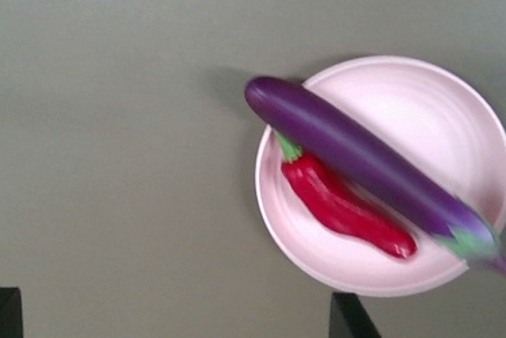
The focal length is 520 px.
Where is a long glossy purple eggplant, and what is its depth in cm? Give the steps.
Pixel: (288, 106)
Edges: (251, 81), (502, 254)
Size in the image = √((502 − 251)² + (254 − 81)²) = 305 px
Physical size ≈ 22.2 cm
Depth = focal length × physical size / size in the image = 520 × 22.2 / 305 = 37.8 cm
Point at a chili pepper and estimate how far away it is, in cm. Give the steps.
Pixel: (335, 206)
Edges: (282, 161), (403, 258)
Size in the image = √((403 − 282)² + (258 − 161)²) = 155 px
Physical size ≈ 12.6 cm
Depth = focal length × physical size / size in the image = 520 × 12.6 / 155 = 42.3 cm
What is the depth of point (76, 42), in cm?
46.4
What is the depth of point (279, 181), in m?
0.45
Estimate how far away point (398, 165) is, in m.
0.38
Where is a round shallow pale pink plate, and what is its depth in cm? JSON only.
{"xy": [425, 111], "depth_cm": 41.9}
